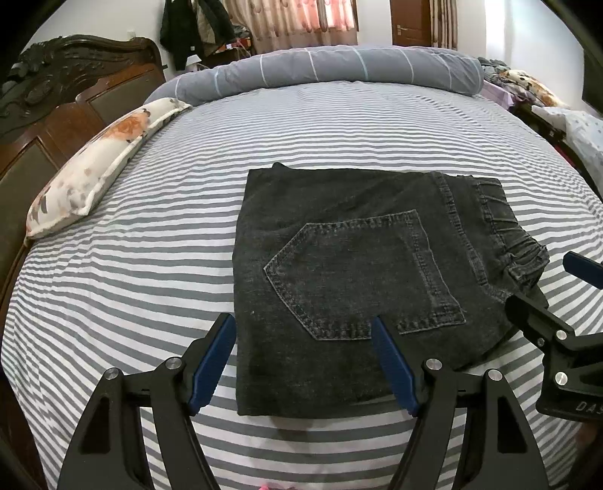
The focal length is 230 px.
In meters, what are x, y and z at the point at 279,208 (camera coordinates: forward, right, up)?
(0.218, -0.022, 0.045)

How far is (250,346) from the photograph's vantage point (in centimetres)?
13.5

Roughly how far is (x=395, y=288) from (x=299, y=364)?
8.4 cm

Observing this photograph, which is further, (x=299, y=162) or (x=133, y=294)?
(x=299, y=162)

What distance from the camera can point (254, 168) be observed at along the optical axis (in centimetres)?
29.4

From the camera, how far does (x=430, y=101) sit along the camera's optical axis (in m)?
0.49

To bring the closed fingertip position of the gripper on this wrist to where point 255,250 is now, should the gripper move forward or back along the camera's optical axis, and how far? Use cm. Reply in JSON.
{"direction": "forward", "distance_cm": 5.6}

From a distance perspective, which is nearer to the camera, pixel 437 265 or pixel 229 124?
pixel 437 265

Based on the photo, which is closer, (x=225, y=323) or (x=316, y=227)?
(x=225, y=323)

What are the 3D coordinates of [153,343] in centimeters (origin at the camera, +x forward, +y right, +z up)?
(15.4, -12.4, -7.3)

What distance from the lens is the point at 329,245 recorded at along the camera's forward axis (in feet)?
0.61

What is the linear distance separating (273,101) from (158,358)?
627 mm

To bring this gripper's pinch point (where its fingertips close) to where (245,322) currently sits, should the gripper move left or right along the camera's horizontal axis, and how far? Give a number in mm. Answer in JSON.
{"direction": "left", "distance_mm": 38}

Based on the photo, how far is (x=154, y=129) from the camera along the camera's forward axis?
1.650 feet

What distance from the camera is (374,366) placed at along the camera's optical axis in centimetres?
12.2

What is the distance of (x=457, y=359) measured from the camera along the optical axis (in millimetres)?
115

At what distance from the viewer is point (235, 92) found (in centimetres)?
70.7

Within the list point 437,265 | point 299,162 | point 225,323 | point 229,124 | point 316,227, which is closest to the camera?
point 225,323

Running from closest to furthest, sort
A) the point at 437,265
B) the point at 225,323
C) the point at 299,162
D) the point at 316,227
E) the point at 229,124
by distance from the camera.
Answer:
1. the point at 225,323
2. the point at 437,265
3. the point at 316,227
4. the point at 299,162
5. the point at 229,124

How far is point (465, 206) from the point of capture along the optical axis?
0.631ft

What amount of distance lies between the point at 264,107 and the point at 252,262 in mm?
485

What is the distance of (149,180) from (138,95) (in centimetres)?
107.4

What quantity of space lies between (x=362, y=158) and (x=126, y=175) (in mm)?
473

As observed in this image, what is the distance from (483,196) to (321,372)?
23.9 cm

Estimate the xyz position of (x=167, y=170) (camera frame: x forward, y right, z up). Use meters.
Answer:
(0.338, -0.237, 0.150)

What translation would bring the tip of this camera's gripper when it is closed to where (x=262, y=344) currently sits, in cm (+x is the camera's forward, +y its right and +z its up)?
(0.5, -2.5, -2.0)

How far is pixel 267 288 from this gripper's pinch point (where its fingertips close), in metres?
0.04
